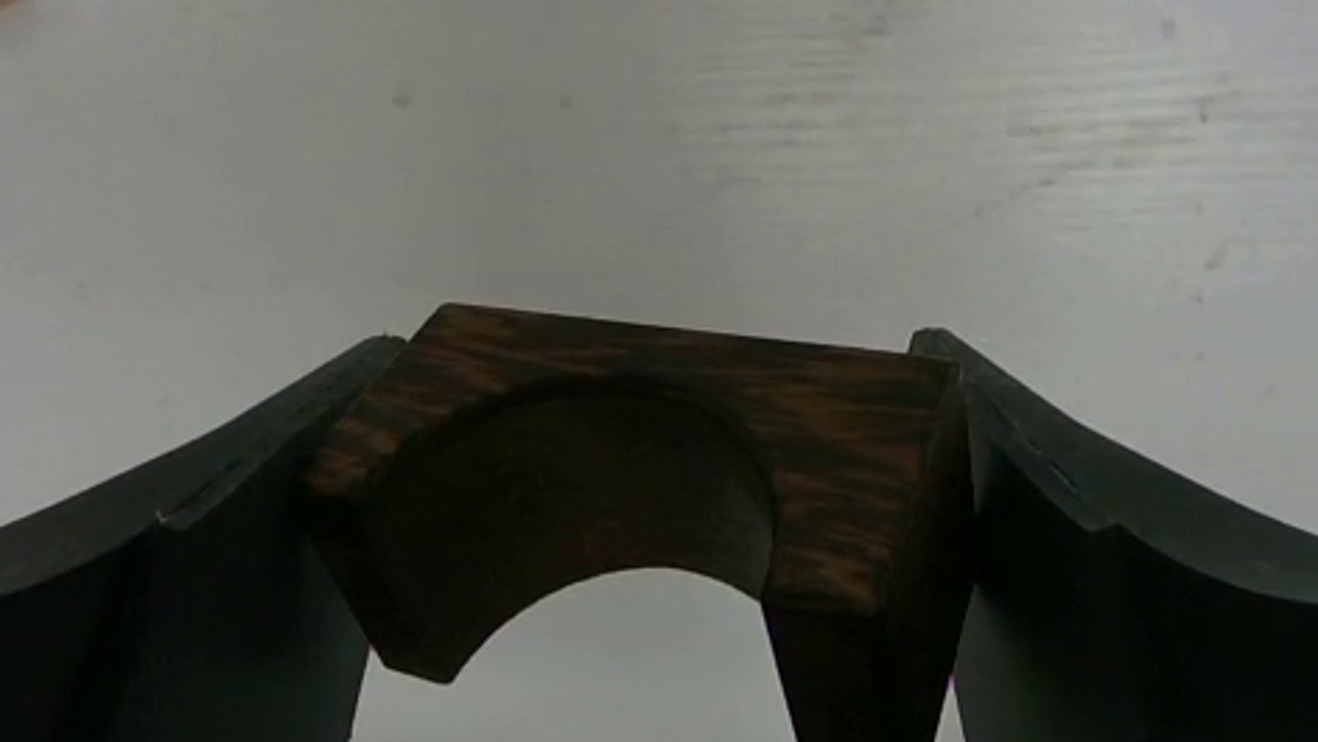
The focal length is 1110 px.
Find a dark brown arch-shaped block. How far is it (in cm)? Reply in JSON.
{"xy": [535, 455], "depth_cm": 11.3}
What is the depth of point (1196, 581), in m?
0.066
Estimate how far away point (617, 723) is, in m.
0.316
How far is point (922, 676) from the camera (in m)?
0.092
